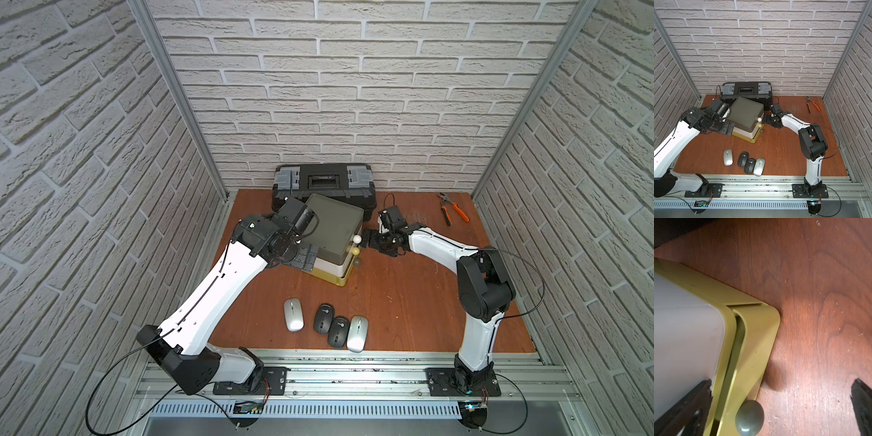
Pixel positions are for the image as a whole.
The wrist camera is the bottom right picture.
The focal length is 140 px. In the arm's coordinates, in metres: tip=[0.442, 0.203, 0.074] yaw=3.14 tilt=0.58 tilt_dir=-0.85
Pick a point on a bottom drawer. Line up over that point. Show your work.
Bottom drawer: pixel (754, 332)
Where the gripper would land: (806, 356)
Gap right in the image ≈ -0.030 m
Gap up in the image ≈ 0.031 m
Image right, in the arm's axes = (cos(yaw), sin(yaw)) = (cos(3.14), sin(3.14)) = (-1.000, 0.002)
Image up, in the arm's axes = (-sin(yaw), cos(yaw)) = (-0.002, -1.000)
Move = gap right · image right + gap up · image up = -0.030 · (-1.000, 0.002) + 0.031 · (-0.002, -1.000) = (0.030, -0.031) m
Target = tip + move = (0.442, 0.203) + (0.030, -0.031) = (0.472, 0.172) m
Distance to move = √(0.030² + (-0.031)²) = 0.043 m
Lined up before moving (within 0.02 m)? 0.043 ≥ 0.02, so no
